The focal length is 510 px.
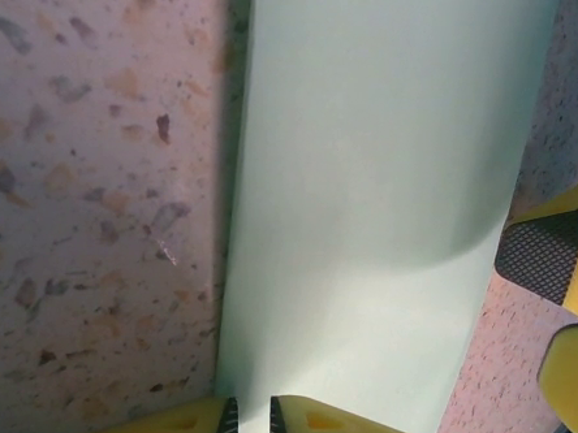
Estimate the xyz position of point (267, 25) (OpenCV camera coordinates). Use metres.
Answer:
(-0.003, -0.026, 0.070)

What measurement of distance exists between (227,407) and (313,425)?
0.015m

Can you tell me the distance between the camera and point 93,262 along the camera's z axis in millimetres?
62

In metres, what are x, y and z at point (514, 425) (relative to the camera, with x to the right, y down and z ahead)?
(0.110, 0.103, 0.254)

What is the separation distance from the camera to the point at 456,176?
4.84 inches

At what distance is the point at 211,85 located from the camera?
0.218 ft

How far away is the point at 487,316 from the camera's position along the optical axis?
0.563 ft

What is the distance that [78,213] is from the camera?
59mm

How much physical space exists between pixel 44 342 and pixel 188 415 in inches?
1.06

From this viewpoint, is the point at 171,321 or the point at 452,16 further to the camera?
the point at 452,16

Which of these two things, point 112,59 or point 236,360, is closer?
point 112,59

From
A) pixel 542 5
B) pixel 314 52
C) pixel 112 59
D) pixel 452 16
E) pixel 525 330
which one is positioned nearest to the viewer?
pixel 112 59

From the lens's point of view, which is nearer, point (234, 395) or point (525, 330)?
point (234, 395)

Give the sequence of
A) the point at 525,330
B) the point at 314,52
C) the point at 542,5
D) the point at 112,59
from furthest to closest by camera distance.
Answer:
the point at 525,330, the point at 542,5, the point at 314,52, the point at 112,59

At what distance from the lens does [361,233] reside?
0.103 meters

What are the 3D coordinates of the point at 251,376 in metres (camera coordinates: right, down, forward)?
(-0.007, 0.029, 0.092)

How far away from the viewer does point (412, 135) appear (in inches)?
4.08

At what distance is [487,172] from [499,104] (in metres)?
0.017

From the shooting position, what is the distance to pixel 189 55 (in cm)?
6.3

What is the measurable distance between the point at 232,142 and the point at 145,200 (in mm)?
15

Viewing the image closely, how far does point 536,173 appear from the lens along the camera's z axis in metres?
0.158

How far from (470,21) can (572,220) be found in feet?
0.209
